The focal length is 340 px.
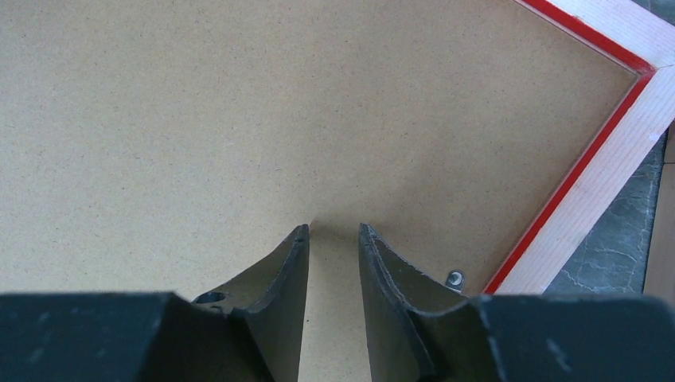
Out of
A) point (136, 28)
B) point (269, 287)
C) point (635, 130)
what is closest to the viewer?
point (269, 287)

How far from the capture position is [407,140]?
0.493ft

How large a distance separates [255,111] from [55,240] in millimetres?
121

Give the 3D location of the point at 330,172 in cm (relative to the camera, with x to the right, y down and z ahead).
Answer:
(-0.2, -0.9, 15.5)

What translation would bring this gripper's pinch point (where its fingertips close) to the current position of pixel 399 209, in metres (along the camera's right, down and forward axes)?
(0.030, -0.009, 0.004)

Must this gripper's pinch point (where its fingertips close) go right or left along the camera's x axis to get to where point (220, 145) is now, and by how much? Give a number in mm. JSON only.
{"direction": "left", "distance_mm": 52}

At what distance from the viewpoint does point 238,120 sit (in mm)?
156

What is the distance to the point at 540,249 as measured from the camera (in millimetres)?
141

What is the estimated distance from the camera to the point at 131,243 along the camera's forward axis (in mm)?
166

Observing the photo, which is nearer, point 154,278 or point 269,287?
point 269,287

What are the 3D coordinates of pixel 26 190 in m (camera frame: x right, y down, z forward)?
(-0.153, -0.001, 0.169)

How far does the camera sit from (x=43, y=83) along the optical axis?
163 millimetres

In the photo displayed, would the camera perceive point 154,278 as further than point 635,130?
Yes

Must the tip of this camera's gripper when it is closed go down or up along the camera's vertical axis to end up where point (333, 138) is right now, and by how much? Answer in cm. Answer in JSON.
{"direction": "up", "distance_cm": 4.1}

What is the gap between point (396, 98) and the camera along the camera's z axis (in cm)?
14.9

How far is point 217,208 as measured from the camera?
0.161 m

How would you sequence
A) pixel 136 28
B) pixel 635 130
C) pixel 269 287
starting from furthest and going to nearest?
pixel 136 28 → pixel 635 130 → pixel 269 287

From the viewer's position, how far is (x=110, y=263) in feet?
0.553

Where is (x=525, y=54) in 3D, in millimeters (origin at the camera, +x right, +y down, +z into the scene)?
(80, -58, 143)

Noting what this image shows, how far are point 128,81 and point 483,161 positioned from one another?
16.5cm

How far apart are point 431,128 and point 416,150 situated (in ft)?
0.037

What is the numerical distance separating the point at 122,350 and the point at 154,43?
16.2 centimetres

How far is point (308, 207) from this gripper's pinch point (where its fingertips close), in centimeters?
1.7

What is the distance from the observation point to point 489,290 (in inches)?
5.95

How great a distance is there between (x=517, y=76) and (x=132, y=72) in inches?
6.75

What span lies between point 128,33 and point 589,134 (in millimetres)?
207
